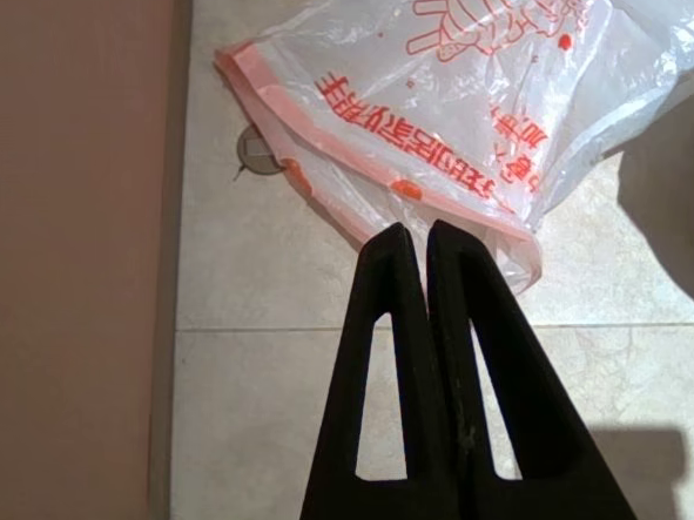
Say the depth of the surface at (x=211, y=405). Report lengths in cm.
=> 65.2
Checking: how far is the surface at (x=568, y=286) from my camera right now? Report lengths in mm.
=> 710
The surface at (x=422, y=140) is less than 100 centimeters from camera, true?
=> Yep.
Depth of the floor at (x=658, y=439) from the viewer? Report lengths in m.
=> 0.664
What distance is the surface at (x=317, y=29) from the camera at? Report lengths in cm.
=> 74.1
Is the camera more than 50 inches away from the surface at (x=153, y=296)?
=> Nope.
